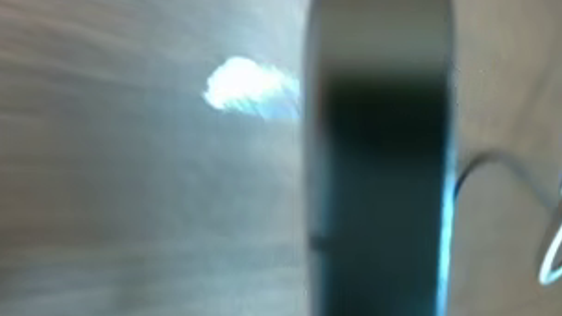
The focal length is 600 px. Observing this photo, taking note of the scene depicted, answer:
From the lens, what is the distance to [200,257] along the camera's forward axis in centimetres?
25.8

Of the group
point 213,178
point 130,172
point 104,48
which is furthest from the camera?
point 213,178

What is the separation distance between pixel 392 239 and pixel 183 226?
8.06 inches

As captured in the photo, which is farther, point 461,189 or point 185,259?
point 461,189

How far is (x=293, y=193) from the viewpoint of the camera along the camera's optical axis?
281 millimetres

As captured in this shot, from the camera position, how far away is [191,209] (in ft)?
0.80

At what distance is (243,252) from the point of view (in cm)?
27.5

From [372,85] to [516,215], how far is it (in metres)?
0.48

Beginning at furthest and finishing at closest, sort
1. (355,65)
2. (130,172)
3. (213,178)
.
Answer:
1. (213,178)
2. (130,172)
3. (355,65)

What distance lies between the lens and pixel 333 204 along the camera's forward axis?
0.05m

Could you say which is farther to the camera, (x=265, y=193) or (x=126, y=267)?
(x=265, y=193)

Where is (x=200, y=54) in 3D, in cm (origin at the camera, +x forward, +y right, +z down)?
(21.9, -2.7, -3.5)

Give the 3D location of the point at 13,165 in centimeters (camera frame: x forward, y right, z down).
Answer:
(19.3, -7.8, 0.3)

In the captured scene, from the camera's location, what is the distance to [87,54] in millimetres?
194

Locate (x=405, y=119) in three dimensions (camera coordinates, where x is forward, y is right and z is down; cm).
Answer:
(4.4, 0.9, -0.3)

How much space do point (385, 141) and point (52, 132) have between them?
0.556 ft

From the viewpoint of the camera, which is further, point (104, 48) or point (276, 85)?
point (276, 85)

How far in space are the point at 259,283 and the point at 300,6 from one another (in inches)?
5.12

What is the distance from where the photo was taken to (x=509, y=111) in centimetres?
39.6

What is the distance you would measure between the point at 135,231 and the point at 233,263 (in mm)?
56

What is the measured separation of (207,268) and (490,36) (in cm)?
20.8

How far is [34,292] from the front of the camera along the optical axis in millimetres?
214

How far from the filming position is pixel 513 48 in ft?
1.20
